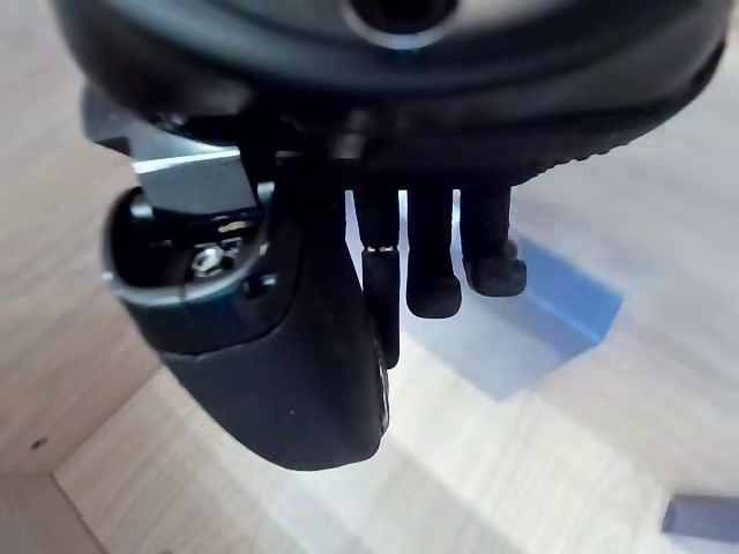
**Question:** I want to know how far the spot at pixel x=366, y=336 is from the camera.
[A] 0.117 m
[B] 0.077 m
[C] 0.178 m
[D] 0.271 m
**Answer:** [B] 0.077 m

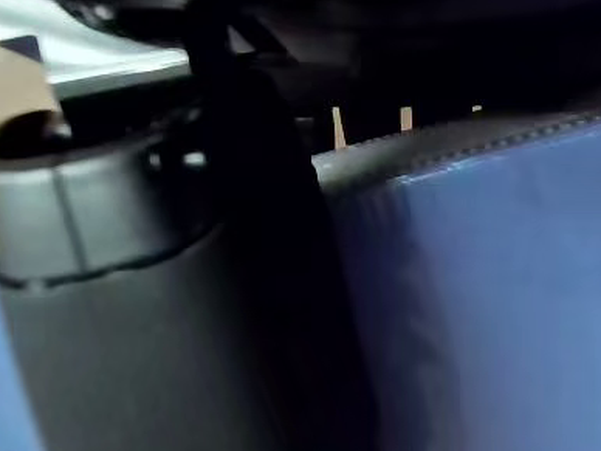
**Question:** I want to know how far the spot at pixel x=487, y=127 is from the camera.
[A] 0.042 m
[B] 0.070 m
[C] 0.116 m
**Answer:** [B] 0.070 m

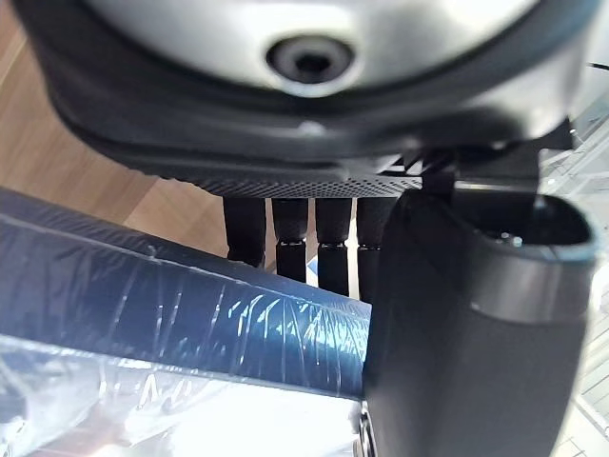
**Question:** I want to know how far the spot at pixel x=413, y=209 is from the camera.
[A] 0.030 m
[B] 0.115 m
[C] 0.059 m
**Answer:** [C] 0.059 m

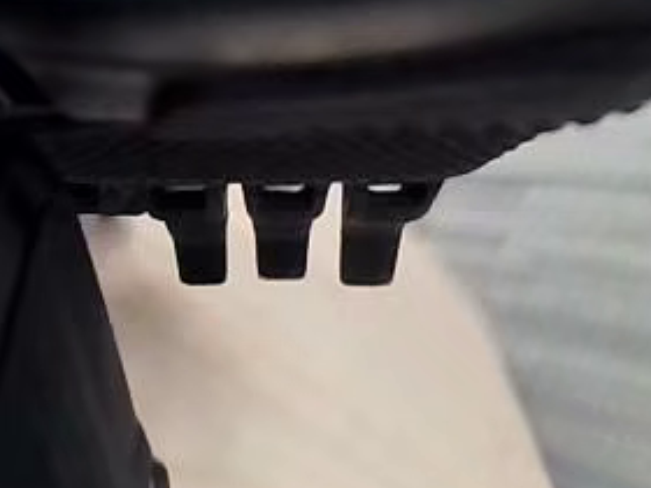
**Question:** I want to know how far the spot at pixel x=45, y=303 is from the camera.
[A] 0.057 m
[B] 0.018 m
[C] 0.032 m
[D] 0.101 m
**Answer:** [A] 0.057 m

